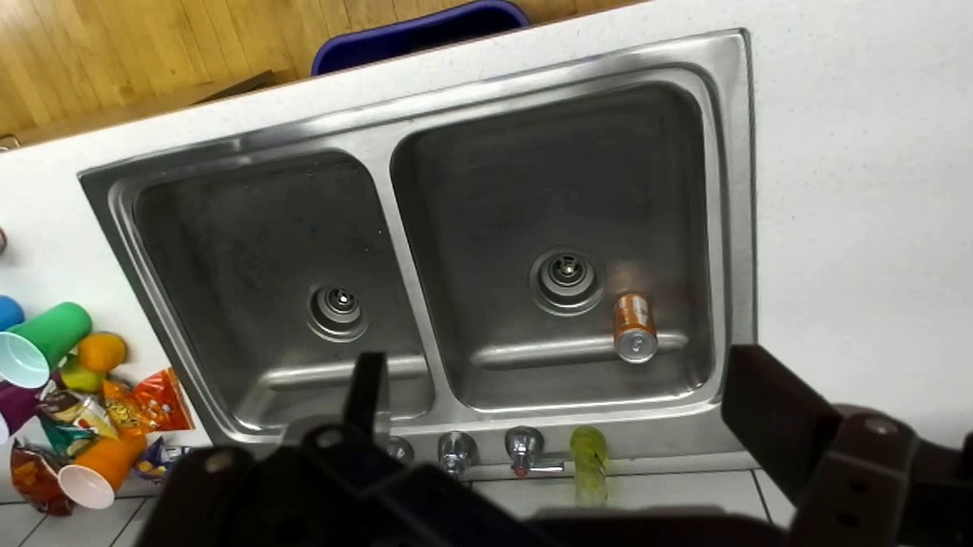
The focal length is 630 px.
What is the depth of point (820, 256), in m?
0.710
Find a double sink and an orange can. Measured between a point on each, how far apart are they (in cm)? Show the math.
Double sink: at (404, 231), depth ≈ 79.1 cm
Orange can: at (634, 327), depth ≈ 84.5 cm
Offset in the image plane ≈ 33.1 cm
Depth offset = 84.5 - 79.1 = 5.4 cm
Distance = √(offset in the image plane² + depth offset²) = √(33.1² + 5.4²) = 33.5 cm
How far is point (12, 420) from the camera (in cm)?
94.1
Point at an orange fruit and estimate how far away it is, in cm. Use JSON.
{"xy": [102, 351], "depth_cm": 96.5}
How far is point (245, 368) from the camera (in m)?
1.070
